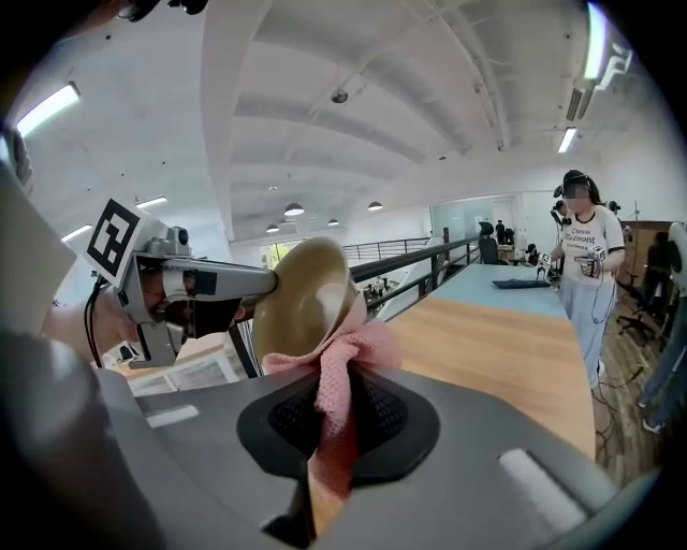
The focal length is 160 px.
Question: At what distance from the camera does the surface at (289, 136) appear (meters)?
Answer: 2.850

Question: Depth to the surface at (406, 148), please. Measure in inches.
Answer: 156.1

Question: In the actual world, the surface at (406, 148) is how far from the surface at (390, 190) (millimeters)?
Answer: 2138

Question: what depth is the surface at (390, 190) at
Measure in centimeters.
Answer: 608.2

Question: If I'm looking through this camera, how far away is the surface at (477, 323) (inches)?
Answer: 23.0

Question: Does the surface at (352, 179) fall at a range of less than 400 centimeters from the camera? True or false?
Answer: false

